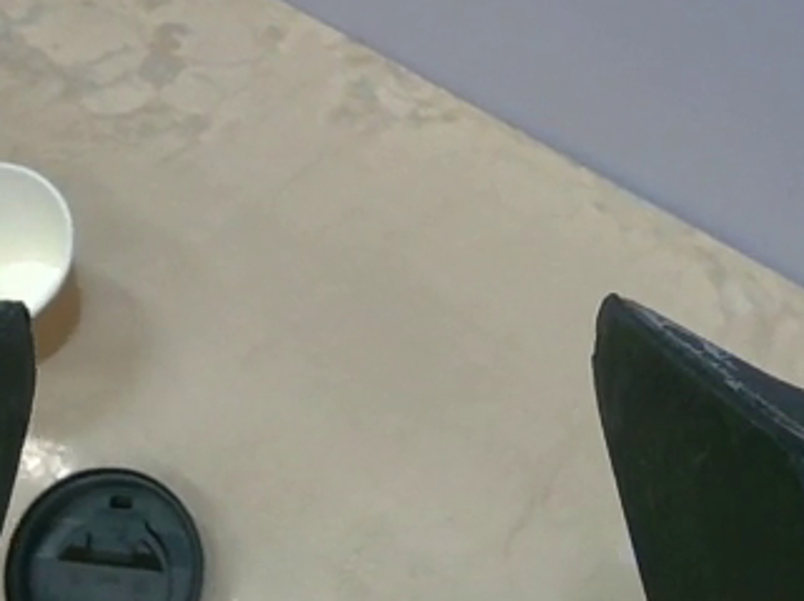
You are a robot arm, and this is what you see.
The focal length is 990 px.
how far do I still have to push forward to be even with the lid
In cm, please. Use a full sentence. -> The axial distance from the jaws to the lid is 8.4 centimetres.
You're trying to reach the lid. Move left or right? Use a full sentence. -> Horizontally, the lid is offset from the gripper to the left.
